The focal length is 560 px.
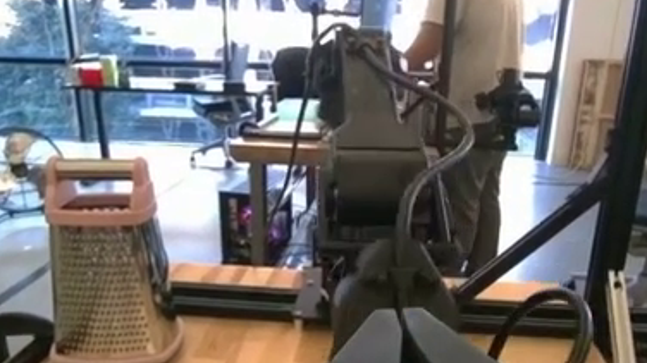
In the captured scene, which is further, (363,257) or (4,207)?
(4,207)

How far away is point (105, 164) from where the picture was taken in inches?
25.85

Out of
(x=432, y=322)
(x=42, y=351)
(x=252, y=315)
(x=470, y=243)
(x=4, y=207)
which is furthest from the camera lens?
(x=4, y=207)

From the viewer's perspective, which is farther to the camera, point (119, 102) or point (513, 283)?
point (119, 102)

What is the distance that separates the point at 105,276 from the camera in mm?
663

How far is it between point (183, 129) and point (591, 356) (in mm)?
4157

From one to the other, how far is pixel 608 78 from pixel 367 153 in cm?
480.3

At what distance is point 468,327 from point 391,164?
0.50 meters

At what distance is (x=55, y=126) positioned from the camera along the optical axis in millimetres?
4758

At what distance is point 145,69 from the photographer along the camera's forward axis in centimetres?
462.9

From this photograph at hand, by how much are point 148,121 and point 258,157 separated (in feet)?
9.18

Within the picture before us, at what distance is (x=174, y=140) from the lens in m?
4.58

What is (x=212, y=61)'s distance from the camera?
15.073 feet

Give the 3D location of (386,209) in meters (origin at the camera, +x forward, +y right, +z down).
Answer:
(0.339, 0.039, 0.017)

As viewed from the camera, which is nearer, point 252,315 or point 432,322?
point 432,322

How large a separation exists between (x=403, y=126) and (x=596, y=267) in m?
0.49

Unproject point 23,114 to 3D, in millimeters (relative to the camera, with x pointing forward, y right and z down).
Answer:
(4774, -2468, -541)

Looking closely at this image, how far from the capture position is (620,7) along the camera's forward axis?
4.39 metres

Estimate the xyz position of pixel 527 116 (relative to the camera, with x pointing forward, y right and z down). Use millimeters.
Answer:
(1939, 712, -226)

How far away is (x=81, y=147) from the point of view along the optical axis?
4.54 metres

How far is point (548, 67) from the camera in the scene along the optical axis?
460.1 centimetres

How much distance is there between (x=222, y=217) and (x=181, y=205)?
116.3cm

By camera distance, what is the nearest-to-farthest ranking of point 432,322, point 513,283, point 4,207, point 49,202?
1. point 432,322
2. point 49,202
3. point 513,283
4. point 4,207
